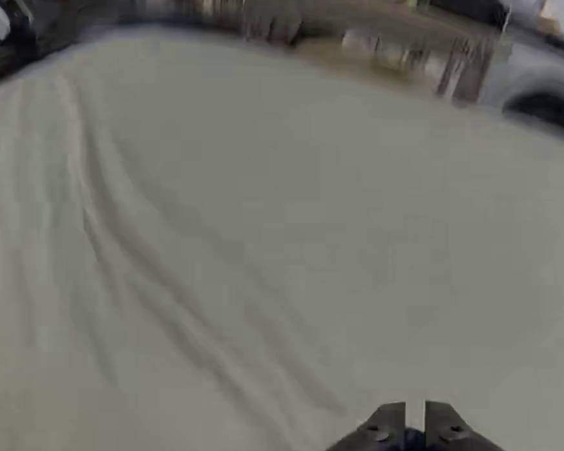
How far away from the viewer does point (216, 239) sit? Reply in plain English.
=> From where the picture was taken, point (216, 239) is about 0.358 metres away.
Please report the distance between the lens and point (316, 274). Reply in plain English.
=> The scene depth at point (316, 274) is 0.335 metres.
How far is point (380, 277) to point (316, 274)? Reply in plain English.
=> Between point (380, 277) and point (316, 274), the distance is 0.062 metres.
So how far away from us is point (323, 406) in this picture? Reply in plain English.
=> The scene depth at point (323, 406) is 0.237 metres.
